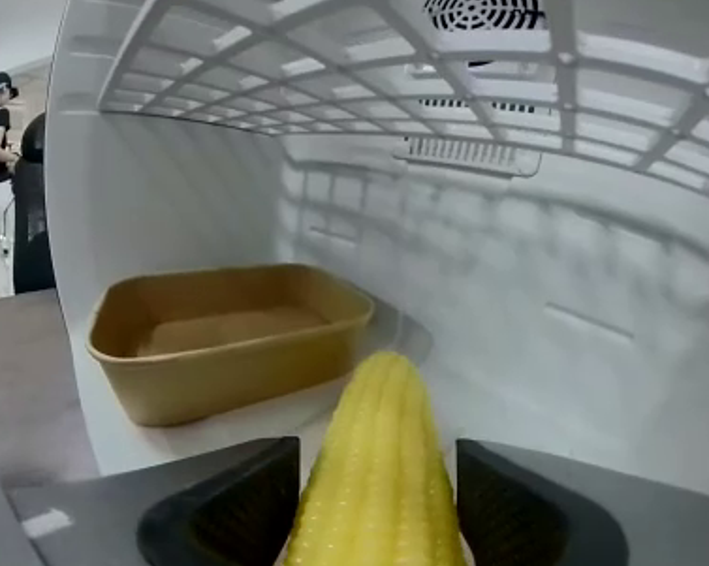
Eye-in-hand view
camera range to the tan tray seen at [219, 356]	12.6 cm
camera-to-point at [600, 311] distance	13.1 cm
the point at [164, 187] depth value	20.3 cm
